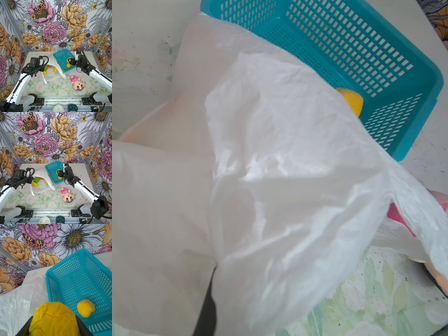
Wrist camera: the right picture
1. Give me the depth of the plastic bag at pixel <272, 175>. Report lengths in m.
around 0.086 metres
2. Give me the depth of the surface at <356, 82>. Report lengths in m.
around 0.485 metres
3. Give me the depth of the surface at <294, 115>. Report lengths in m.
around 0.100 metres
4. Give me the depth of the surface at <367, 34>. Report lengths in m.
around 0.429 metres
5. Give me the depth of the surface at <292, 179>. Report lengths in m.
around 0.087 metres
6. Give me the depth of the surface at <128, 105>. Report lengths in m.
around 0.287 metres
